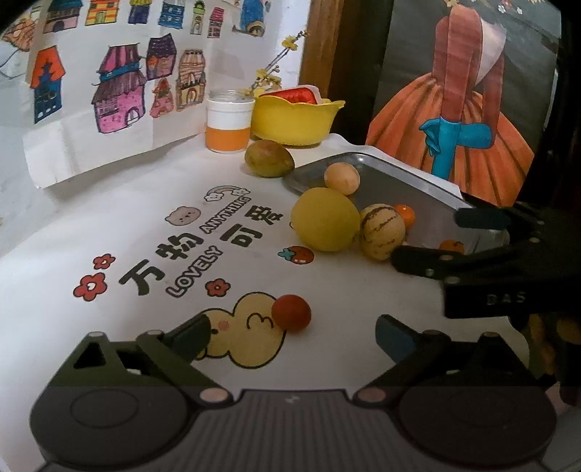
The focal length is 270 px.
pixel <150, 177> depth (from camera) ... 13 inches
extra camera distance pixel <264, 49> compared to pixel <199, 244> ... 10 inches
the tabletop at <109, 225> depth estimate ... 9 inches
